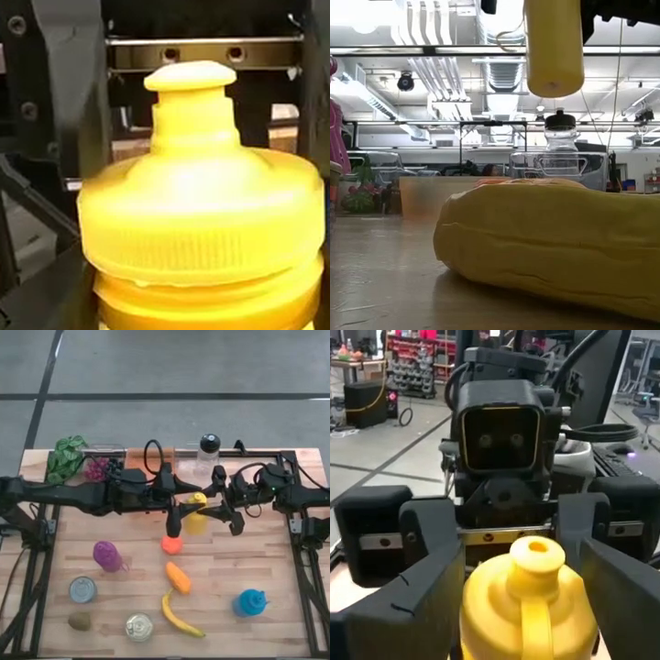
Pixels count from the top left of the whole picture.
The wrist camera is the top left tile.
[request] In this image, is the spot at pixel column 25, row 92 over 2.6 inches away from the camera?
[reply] Yes.
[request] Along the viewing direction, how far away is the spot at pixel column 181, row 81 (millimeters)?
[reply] Maybe 81 millimeters.
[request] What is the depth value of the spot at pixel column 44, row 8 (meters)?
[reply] About 0.124 meters from the camera.
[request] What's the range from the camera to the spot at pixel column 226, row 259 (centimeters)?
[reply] I'd estimate 7.4 centimeters.
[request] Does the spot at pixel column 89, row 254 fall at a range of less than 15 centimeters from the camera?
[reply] Yes.
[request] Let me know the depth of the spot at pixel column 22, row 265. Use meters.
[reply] The spot at pixel column 22, row 265 sits about 0.748 meters away.
